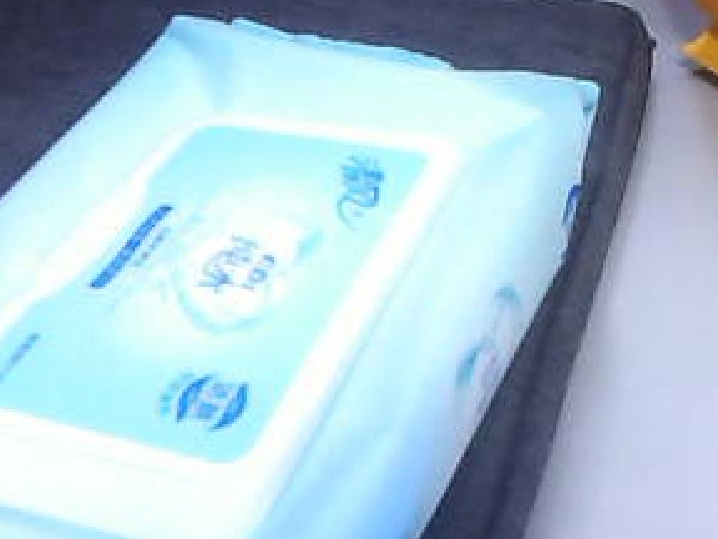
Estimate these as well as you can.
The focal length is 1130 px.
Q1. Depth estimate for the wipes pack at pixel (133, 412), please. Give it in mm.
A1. 202 mm.

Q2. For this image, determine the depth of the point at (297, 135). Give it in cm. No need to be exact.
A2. 26 cm.

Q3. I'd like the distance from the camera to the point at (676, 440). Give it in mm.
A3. 265 mm.

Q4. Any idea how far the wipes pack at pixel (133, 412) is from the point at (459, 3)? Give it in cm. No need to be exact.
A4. 23 cm.

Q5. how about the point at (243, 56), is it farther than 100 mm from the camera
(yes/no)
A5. Yes.

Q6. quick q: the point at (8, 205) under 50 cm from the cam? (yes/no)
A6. Yes.

